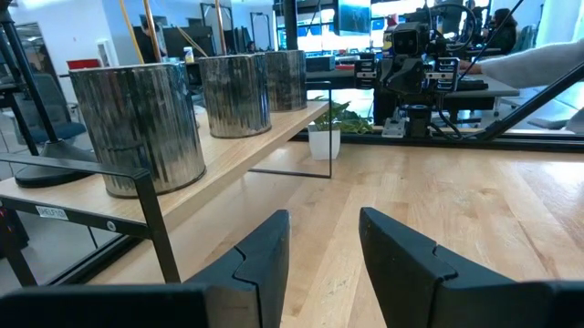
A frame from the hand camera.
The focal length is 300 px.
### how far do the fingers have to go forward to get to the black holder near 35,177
Around 12.3 cm forward.

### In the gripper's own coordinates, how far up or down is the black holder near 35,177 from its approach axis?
You'd move 3.3 cm down.

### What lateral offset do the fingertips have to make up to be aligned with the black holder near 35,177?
Roughly 22.1 cm to the left.

